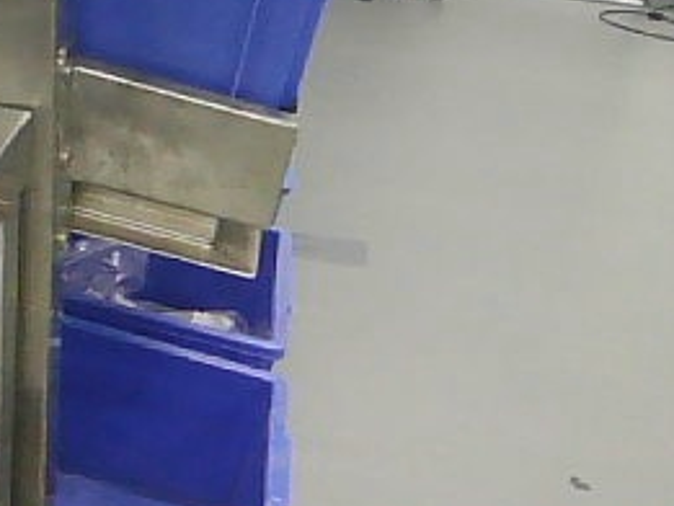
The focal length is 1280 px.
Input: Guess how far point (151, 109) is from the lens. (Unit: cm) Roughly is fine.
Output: That's 73cm.
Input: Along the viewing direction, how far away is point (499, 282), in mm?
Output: 2526mm, roughly.
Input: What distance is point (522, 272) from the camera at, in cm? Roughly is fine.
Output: Somewhere near 260cm.
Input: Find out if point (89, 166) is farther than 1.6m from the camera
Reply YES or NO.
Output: NO
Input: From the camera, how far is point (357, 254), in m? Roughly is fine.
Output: That's 2.67m.
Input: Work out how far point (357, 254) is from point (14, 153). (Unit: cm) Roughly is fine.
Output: My estimate is 204cm.
